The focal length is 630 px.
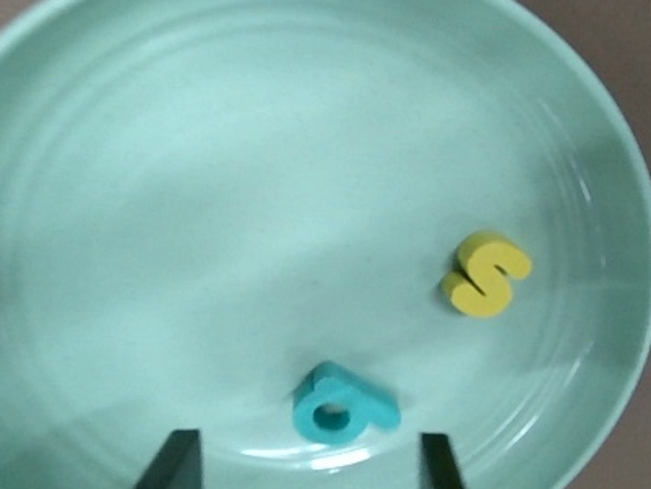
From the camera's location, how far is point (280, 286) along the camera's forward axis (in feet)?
0.60

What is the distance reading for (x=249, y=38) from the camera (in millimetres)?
152

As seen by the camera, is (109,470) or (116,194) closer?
(116,194)

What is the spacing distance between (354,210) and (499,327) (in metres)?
0.06

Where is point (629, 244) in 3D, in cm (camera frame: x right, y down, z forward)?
(8.1, 0.0, 16.4)

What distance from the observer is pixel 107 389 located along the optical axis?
19.2cm

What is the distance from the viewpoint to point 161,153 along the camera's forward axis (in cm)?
16.5

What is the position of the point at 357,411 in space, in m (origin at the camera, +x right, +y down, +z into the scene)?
(0.010, 0.052, 0.194)

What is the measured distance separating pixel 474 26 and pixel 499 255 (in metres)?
0.07

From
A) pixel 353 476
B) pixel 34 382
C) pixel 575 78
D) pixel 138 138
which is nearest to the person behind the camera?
pixel 575 78

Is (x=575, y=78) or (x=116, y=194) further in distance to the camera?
(x=116, y=194)

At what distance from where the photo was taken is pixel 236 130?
0.537 feet

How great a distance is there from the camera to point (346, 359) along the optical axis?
0.19 m

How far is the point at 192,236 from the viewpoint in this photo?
17.5 cm

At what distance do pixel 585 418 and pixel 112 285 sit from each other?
14.5cm

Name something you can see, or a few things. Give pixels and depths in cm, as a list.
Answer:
- green plate (140, 186): 16.8 cm

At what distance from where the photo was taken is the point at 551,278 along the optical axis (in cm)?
18.1

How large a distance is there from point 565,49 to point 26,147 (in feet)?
0.43
